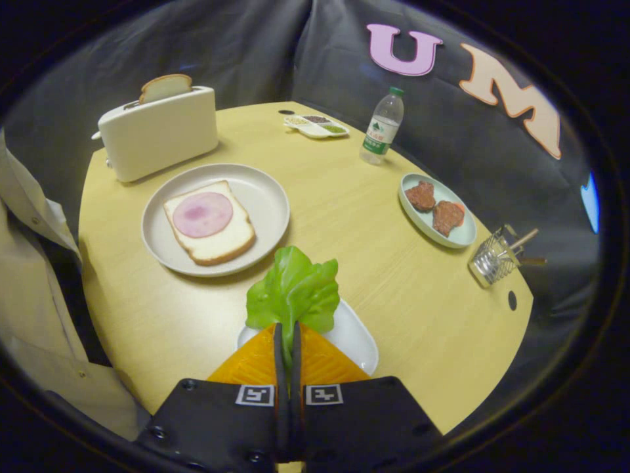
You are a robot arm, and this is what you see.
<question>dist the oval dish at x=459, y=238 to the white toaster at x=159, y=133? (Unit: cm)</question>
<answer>Approx. 60 cm</answer>
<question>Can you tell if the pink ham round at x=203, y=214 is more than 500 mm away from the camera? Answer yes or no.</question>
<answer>No</answer>
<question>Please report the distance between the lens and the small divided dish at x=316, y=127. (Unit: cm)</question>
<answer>Approx. 52 cm</answer>
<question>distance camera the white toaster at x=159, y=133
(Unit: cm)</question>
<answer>Approx. 25 cm</answer>
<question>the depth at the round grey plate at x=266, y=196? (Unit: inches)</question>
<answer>Approx. 12 in</answer>
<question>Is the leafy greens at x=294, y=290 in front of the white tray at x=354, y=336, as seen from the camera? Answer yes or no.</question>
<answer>Yes</answer>
